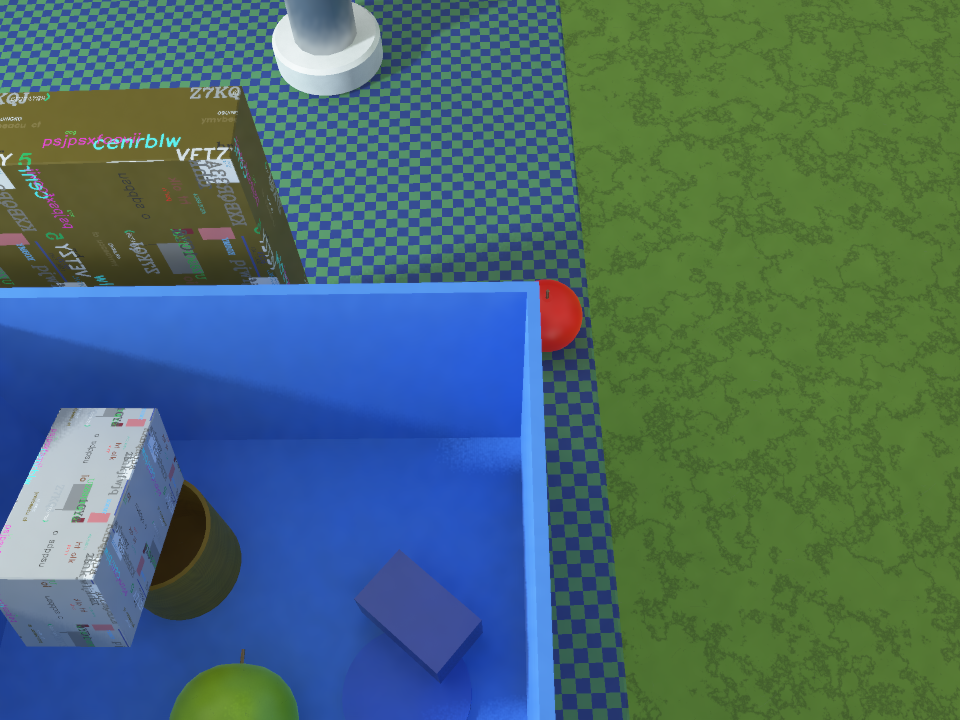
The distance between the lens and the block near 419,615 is 62.6 cm.
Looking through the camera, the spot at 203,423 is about 71.3 cm away.
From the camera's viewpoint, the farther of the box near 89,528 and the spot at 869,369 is the spot at 869,369.
